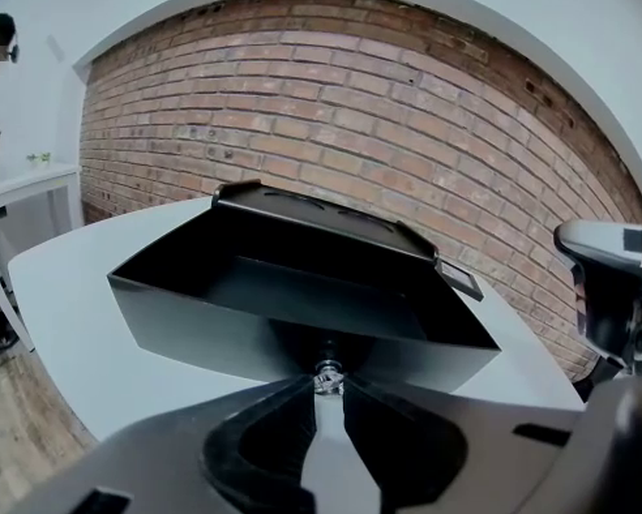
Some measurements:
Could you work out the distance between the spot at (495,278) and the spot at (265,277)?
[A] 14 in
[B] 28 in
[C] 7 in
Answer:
B
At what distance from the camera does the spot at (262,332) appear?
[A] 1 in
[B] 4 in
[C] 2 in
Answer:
B
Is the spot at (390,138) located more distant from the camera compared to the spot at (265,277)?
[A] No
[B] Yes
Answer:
B
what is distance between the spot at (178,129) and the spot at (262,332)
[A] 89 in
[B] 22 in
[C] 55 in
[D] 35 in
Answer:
D
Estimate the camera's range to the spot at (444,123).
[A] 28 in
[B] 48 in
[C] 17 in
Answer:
C
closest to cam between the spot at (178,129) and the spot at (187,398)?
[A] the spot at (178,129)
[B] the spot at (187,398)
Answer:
B
